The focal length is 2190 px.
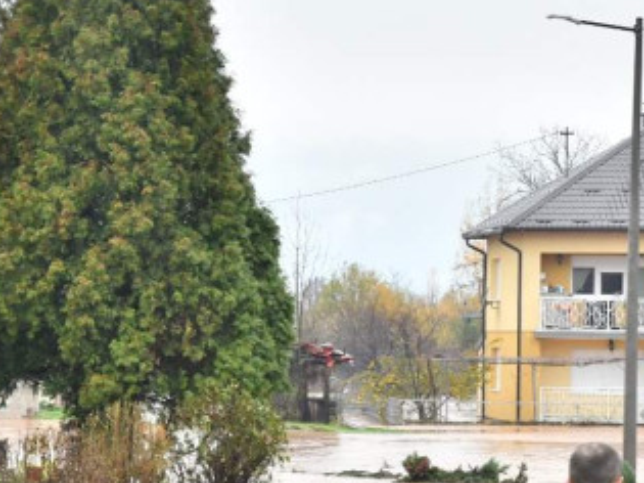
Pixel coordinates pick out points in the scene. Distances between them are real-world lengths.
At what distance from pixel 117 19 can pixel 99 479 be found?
8.66 meters

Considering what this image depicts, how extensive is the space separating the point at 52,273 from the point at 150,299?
130 centimetres

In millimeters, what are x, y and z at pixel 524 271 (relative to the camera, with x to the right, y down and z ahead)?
(6450, 945, 69852)

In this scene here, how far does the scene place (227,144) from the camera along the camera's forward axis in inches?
1159

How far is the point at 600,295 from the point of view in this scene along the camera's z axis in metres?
69.7

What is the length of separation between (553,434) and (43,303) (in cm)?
3174

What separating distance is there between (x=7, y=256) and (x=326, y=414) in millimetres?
35192

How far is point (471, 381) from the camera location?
226ft

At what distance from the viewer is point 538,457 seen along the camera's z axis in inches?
1837

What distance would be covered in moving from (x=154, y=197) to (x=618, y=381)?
4257cm

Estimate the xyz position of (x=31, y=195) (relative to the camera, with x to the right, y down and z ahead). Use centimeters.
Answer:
(-374, -59, 2838)

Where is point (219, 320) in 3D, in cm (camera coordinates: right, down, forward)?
(-131, 101, 2816)

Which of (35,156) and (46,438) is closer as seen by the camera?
(46,438)

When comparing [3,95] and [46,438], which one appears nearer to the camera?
[46,438]

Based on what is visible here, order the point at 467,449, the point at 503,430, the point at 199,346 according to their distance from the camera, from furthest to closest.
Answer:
the point at 503,430 → the point at 467,449 → the point at 199,346

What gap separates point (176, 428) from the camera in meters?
26.7

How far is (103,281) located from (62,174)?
153 cm

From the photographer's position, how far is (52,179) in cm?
2847

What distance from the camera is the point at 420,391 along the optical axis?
66.5 m

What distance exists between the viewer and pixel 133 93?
93.3 ft

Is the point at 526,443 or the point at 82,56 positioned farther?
the point at 526,443

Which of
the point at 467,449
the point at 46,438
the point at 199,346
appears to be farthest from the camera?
the point at 467,449

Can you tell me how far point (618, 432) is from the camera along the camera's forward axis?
59.0m
